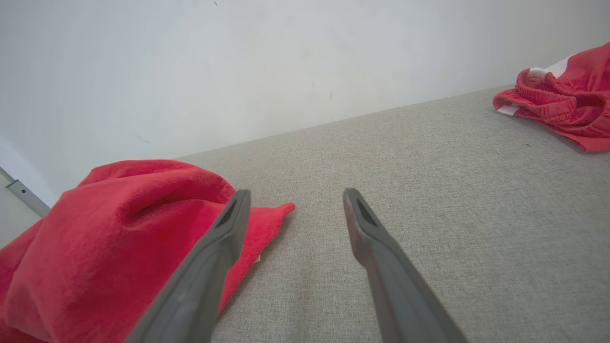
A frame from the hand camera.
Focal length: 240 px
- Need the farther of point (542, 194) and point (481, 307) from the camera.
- point (542, 194)
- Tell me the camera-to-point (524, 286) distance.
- 12.6cm
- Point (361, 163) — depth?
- 25.5cm
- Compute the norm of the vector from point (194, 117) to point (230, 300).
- 54.2cm
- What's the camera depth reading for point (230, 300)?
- 17.1cm
